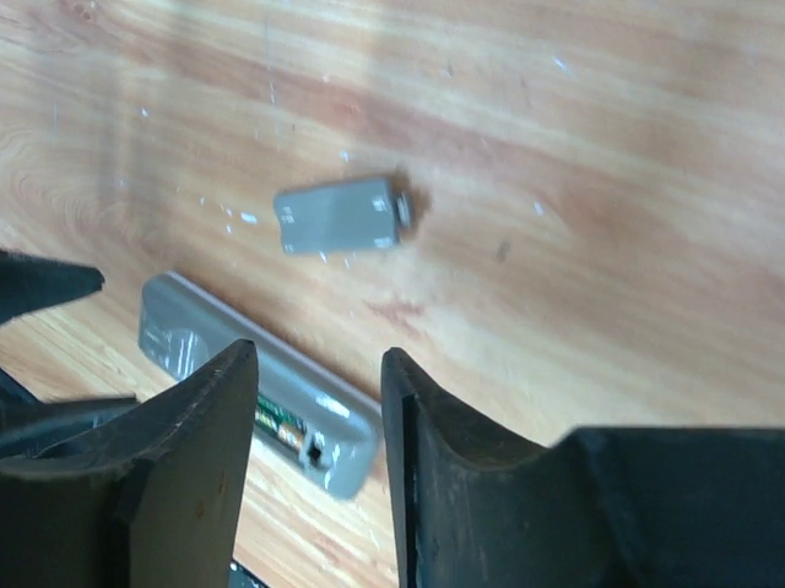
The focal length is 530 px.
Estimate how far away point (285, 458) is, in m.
0.226
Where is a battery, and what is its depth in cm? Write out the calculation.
Pixel: (348, 214)
Edge pixels: (340, 183), (346, 250)
Apparent size = √((346 − 340)² + (250 − 183)²) = 67 px
True size ≈ 2.4 cm
Depth = focal length × true size ÷ apparent size = 530 × 2.4 ÷ 67 = 19.0 cm
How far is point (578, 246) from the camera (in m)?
0.156
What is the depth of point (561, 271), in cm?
16.1
